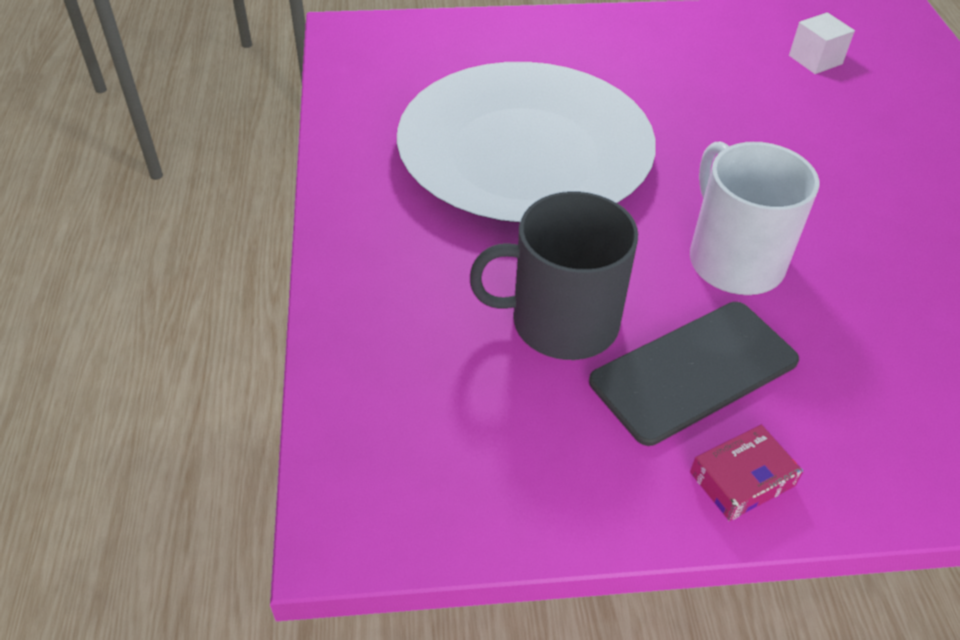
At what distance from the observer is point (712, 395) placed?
2.253 feet

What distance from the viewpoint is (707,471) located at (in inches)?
24.70

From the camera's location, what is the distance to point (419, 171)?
83.4 centimetres

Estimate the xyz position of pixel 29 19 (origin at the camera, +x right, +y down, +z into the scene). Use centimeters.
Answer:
(-119.4, -79.6, 241.0)

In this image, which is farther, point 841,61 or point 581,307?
point 841,61

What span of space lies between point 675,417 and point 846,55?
56.7 cm

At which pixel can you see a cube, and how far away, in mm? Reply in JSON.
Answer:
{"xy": [821, 43], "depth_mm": 966}

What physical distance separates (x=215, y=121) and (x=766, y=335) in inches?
67.37

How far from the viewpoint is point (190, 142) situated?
2080 mm

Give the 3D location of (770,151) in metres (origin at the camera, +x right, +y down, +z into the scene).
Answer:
(0.240, -0.139, 0.752)

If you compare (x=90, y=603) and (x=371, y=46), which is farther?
(x=90, y=603)

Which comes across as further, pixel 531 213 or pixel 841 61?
pixel 841 61

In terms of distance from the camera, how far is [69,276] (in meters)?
1.79

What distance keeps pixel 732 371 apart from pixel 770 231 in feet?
0.38

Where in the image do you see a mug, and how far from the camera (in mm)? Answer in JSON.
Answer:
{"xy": [745, 230], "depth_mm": 718}

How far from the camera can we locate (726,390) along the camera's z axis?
2.264 ft

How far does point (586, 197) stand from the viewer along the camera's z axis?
701 mm

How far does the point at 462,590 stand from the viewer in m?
0.59

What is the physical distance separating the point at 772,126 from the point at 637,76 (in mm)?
154
